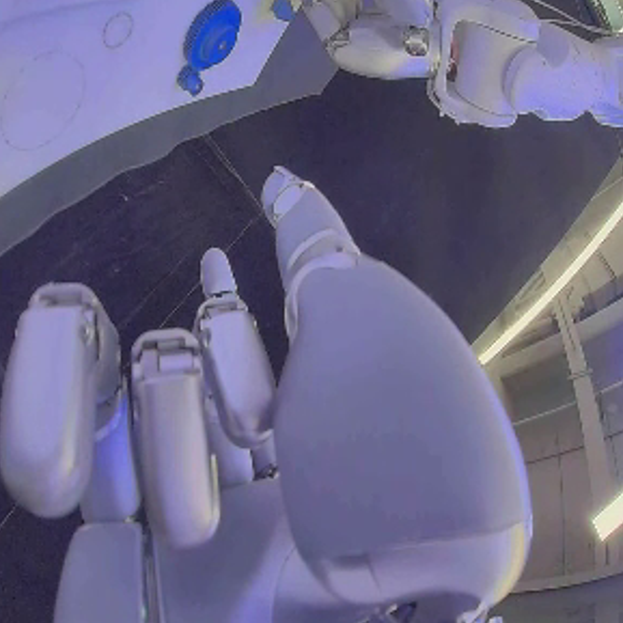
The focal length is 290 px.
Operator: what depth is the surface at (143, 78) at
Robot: 18.9 cm
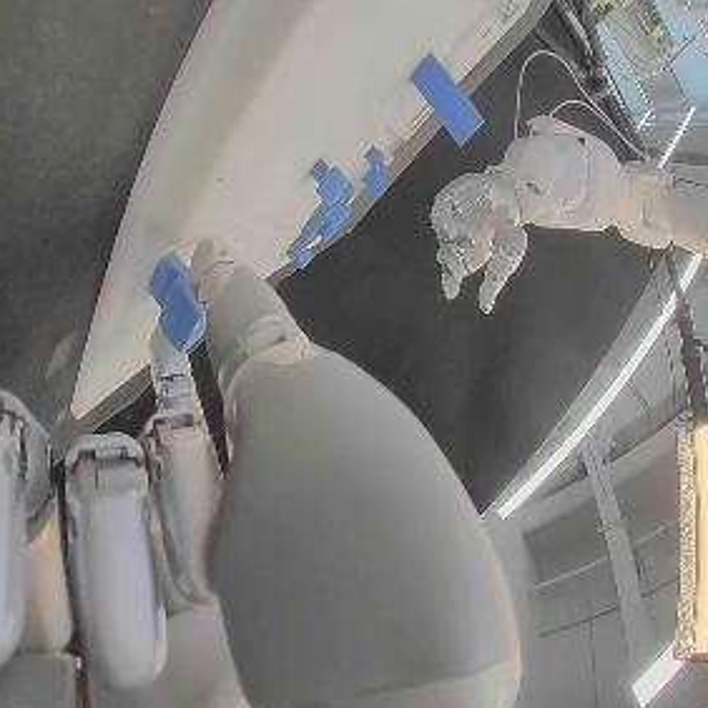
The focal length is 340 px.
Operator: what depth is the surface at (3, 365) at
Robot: 6.4 cm
